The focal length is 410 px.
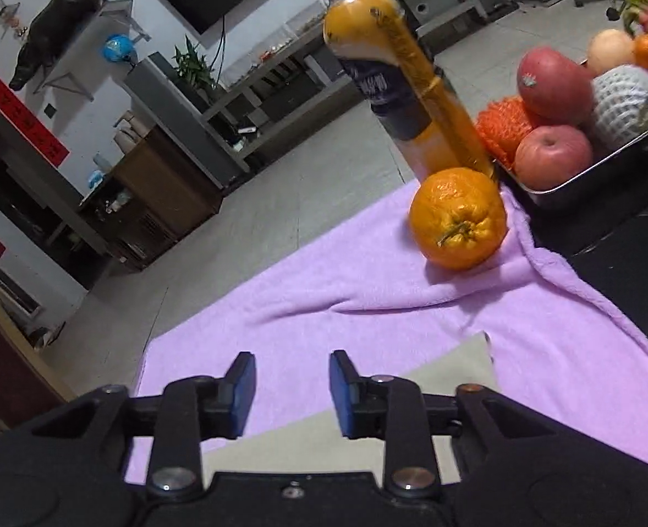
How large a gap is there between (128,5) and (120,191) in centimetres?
116.5

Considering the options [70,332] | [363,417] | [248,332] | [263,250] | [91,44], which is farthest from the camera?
[70,332]

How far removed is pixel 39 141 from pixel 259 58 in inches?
67.79

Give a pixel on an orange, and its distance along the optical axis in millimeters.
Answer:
(458, 219), 321 millimeters

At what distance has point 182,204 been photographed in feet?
7.587

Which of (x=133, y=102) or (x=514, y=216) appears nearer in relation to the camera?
(x=514, y=216)

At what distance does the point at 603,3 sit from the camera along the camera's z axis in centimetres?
126.7

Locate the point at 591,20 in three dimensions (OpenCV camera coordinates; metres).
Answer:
(1.164, -1.027, 1.238)

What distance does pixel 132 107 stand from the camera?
221.7cm

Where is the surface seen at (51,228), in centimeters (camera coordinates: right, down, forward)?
(-281.9, -37.2, 356.9)

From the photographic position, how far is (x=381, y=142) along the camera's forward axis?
160.2 centimetres

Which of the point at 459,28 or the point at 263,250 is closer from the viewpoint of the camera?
the point at 263,250

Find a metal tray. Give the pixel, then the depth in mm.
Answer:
(618, 164), 309 mm

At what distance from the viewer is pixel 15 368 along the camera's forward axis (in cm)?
54.9

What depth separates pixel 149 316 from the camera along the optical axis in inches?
77.43

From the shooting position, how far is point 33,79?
1973 millimetres

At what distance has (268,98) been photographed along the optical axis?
2.186 metres

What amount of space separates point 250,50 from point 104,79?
37.57 inches

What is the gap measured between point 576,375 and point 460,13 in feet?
7.490
